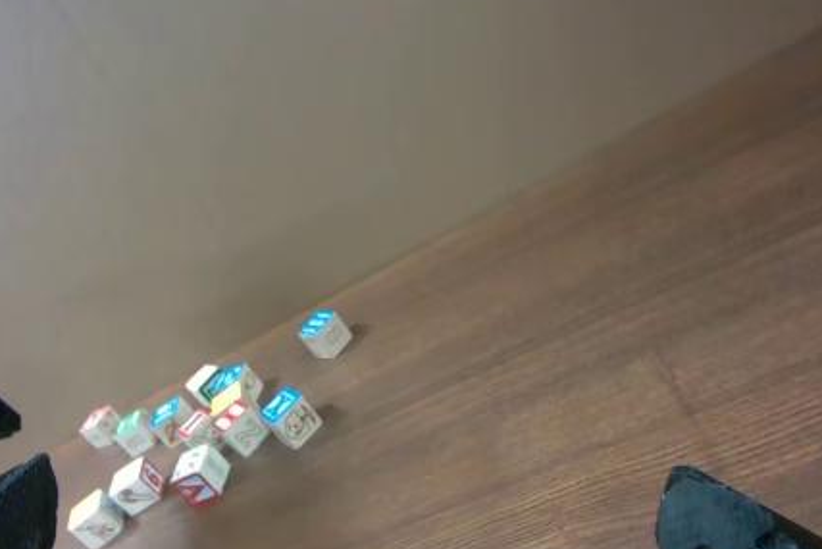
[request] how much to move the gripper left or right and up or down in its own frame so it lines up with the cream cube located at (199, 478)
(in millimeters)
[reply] Left by 120 millimeters / down by 266 millimeters.
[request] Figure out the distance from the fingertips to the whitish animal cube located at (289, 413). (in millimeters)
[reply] 375 millimeters.
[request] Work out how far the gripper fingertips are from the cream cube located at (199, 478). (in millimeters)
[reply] 408 millimeters.
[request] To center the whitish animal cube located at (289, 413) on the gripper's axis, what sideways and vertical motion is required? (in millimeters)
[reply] Left by 52 millimeters / down by 217 millimeters.
